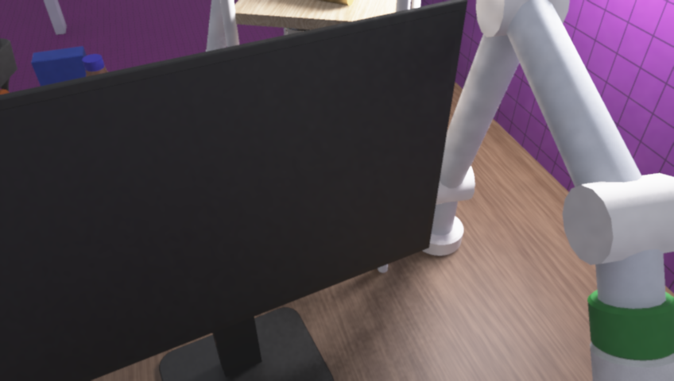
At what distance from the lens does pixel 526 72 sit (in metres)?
0.540

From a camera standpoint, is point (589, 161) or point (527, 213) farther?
point (527, 213)

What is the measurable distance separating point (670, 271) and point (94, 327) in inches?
33.99

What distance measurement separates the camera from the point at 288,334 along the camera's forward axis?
811 mm

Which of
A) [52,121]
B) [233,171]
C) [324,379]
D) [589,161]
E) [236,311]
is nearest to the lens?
[52,121]

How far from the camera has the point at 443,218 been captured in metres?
0.909

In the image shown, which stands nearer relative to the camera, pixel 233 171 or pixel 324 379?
pixel 233 171

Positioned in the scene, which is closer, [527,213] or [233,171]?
[233,171]

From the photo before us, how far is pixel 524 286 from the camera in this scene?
0.891 m

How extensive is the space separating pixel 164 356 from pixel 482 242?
1.874 feet

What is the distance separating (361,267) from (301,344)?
165 millimetres

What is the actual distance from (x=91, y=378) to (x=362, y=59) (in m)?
0.476

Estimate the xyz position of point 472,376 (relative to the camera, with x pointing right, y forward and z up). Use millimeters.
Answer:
(195, 767, -268)

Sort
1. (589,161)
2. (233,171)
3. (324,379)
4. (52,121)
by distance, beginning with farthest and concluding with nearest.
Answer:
(324,379) > (233,171) > (589,161) > (52,121)

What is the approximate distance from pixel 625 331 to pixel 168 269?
17.35 inches

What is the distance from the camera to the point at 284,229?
2.032 feet

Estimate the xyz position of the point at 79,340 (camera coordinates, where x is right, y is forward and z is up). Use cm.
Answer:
(-27.8, 57.7, -16.3)

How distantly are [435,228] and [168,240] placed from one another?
512 millimetres

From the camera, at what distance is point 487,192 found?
107.6cm

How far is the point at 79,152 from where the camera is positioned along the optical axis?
0.451 m

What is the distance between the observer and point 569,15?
970mm

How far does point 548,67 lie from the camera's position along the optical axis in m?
0.512

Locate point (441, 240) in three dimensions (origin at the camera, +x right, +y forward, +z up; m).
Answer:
(0.181, 0.925, -0.088)
